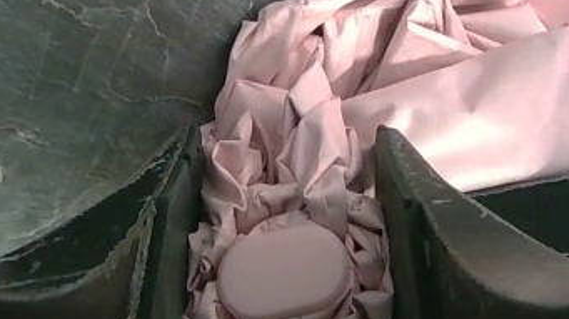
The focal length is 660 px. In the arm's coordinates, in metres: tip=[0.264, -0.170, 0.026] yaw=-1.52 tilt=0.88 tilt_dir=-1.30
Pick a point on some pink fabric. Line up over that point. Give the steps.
Pink fabric: pixel (479, 52)
Going straight down, the gripper lands at: (213, 102)
Offset right in the picture: about 0.063 m
Offset up in the picture: about -0.002 m
Picture right, in the arm's axes = (cos(yaw), sin(yaw)) = (cos(-1.52), sin(-1.52)) = (0.051, -0.999)
Picture up, in the arm's axes = (-sin(yaw), cos(yaw)) = (0.999, 0.051)
Move = offset right * picture right + offset up * picture up = 0.063 * (0.051, -0.999) + (-0.002) * (0.999, 0.051) = (0.001, -0.063) m
Target = tip + move = (0.264, -0.170) + (0.001, -0.063) = (0.265, -0.233) m
Distance to move = sqrt(0.001^2 + (-0.063)^2) = 0.063 m
Lined up before moving (within 0.02 m)? 0.063 >= 0.02, so no
